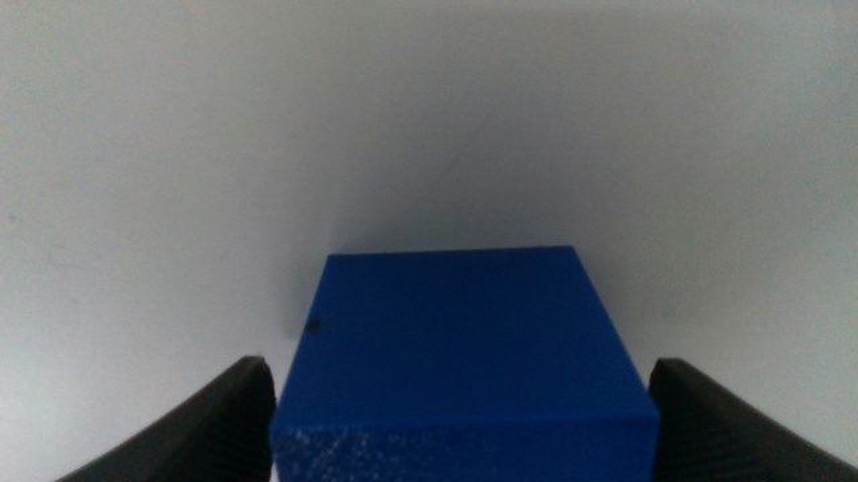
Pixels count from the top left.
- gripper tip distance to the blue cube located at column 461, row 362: 3.6 centimetres
